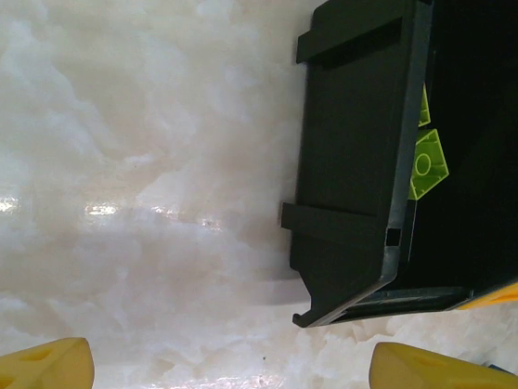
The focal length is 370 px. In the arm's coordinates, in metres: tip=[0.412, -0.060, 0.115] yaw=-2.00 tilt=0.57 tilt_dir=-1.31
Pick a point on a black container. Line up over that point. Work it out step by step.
Black container: at (356, 158)
Going straight down, the gripper lands at: (143, 275)
Error right in the picture: about 0.083 m
Error up in the picture: about 0.058 m
Picture right, in the arm's axes = (cos(yaw), sin(yaw)) = (cos(-2.00), sin(-2.00)) = (-0.416, -0.909)
Picture up, in the arm's axes = (-sin(yaw), cos(yaw)) = (0.909, -0.416)
Move = error right * picture right + error up * picture up = 0.083 * (-0.416, -0.909) + 0.058 * (0.909, -0.416) = (0.018, -0.100) m
Goal = tip + move = (0.412, -0.060) + (0.018, -0.100) = (0.430, -0.160) m
Distance to move = sqrt(0.018^2 + (-0.100)^2) = 0.102 m
Lined up before moving (within 0.02 m)? 0.102 >= 0.02, so no
